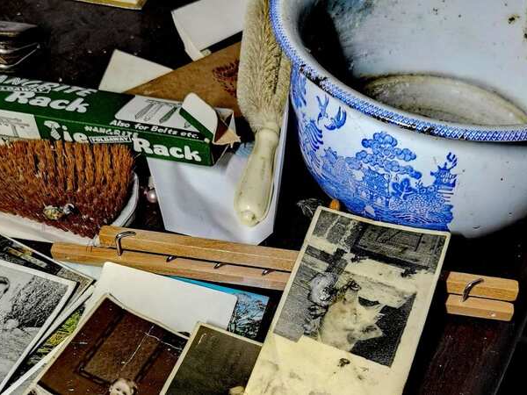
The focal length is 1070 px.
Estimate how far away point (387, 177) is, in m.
0.74
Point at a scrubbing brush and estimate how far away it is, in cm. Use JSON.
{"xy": [57, 183], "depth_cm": 82.9}
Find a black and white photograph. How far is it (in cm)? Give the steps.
Pixel: (358, 284)
Edge pixels: (281, 335), (443, 233)
Span in pixels = sqrt((443 - 281)**2 + (335 - 233)**2) = 191 px
Real span ~ 13.4 cm
Depth = focal length * real span / span in pixels = 1070 * 13.4 / 191 = 75.1 cm
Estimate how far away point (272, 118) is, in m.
0.85
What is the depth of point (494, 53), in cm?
89.2
